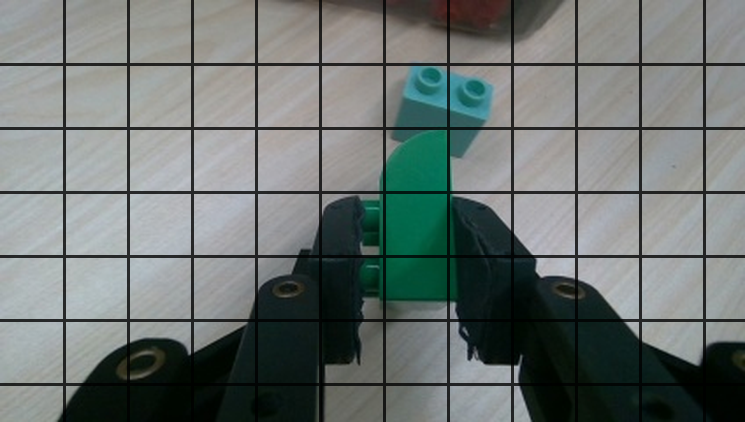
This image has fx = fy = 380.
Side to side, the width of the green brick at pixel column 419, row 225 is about 19mm.
